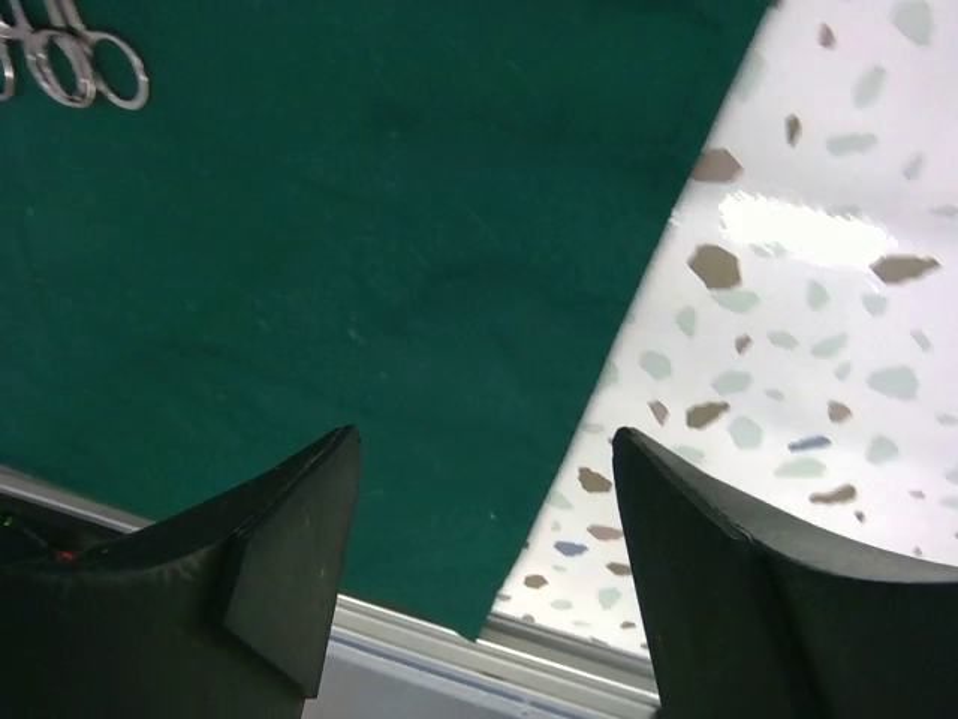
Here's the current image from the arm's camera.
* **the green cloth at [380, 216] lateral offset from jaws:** Left 4.4 centimeters
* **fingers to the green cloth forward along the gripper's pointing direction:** 11.9 centimeters
